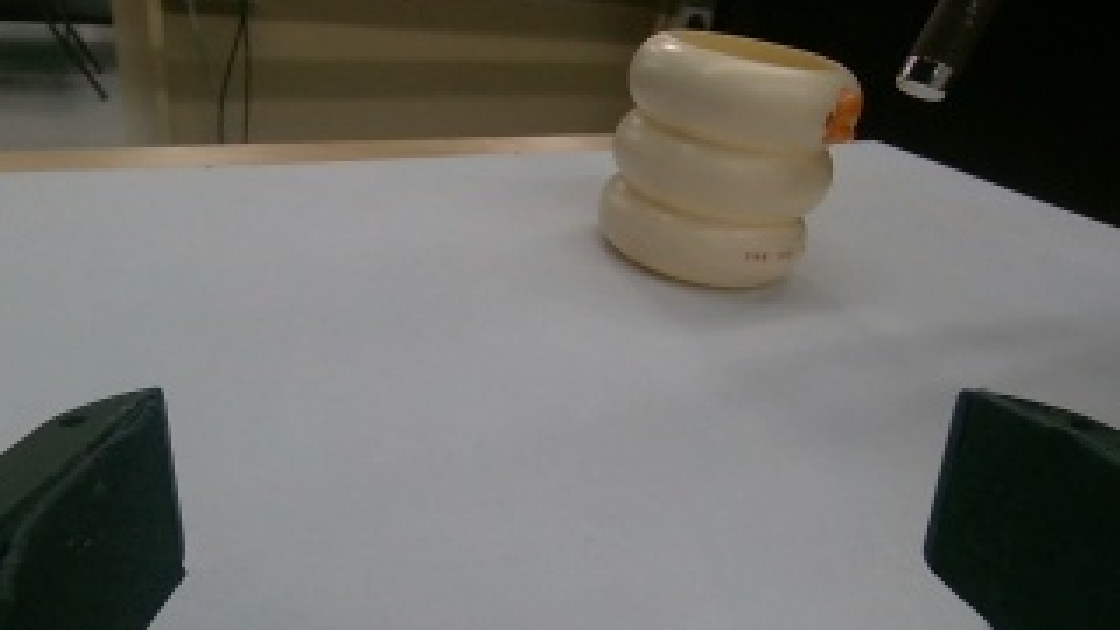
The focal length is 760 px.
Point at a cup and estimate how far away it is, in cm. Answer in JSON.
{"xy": [747, 103], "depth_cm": 30.9}
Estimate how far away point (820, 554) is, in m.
0.22
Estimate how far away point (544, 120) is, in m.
1.82
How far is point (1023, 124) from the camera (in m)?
0.83
